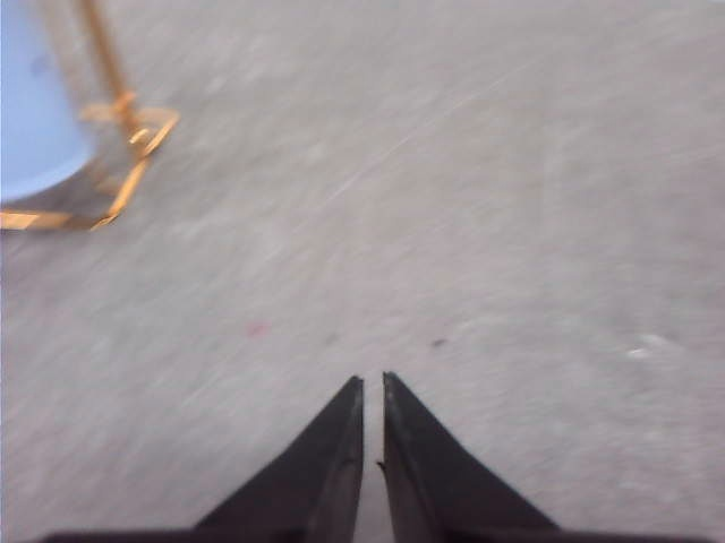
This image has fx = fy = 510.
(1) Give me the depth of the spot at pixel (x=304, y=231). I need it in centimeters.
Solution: 30.4cm
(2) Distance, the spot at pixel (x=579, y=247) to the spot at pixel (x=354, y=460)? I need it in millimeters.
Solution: 239mm
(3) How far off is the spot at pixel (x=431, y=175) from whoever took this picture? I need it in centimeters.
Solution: 34.5cm
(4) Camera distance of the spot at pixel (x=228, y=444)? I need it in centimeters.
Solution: 20.9cm
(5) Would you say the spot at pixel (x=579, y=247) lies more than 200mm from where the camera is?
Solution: Yes
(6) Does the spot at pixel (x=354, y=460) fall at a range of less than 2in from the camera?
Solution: No
